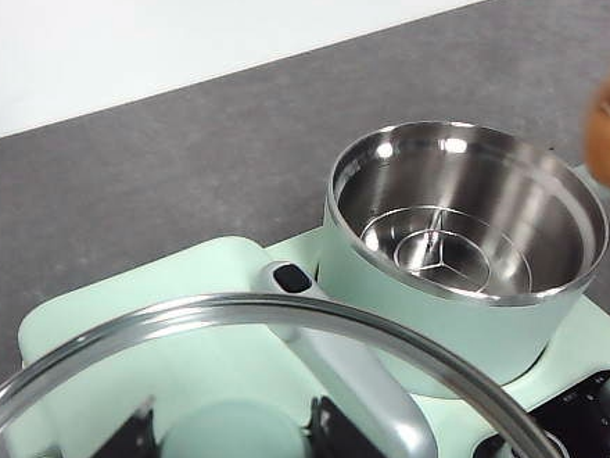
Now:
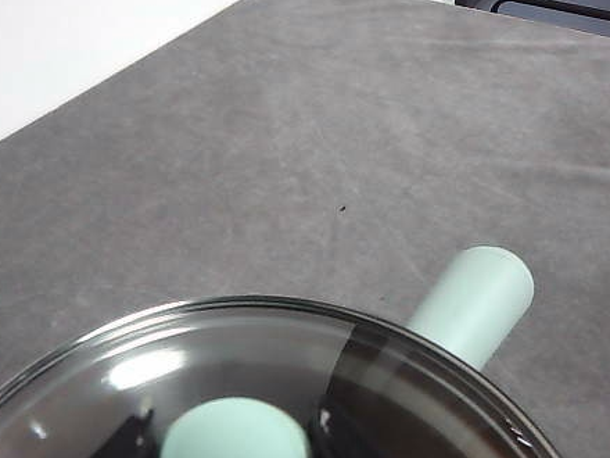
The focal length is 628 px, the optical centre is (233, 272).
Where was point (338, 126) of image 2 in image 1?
[569, 97]
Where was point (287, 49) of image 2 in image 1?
[550, 34]
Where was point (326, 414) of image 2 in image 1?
on the gripper
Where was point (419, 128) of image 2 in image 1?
out of view
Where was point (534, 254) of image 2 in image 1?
out of view
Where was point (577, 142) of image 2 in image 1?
out of view
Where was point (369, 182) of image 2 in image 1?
[578, 138]
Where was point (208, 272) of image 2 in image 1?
hidden
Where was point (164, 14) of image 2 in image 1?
out of view
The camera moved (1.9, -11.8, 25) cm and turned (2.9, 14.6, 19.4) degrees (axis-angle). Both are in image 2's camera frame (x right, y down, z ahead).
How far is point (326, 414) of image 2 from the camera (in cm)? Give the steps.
In image 1: it moves with the camera, so can't triangulate
Estimated depth ≈ 11.2 cm
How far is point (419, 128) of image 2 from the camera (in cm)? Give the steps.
In image 1: out of view, so can't triangulate
Estimated depth ≈ 52.1 cm
